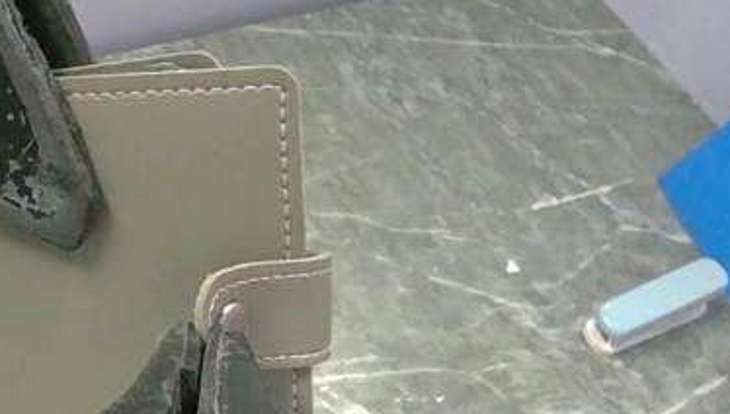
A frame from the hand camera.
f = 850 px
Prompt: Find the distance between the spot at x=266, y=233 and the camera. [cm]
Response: 15.7 cm.

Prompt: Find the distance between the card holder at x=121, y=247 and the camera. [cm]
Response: 15.7 cm.

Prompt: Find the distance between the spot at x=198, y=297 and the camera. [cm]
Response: 14.8 cm.

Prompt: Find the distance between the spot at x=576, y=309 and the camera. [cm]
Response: 67.7 cm.

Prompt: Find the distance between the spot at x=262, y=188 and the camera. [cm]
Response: 15.5 cm.

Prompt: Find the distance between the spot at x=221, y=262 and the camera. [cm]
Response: 15.8 cm.

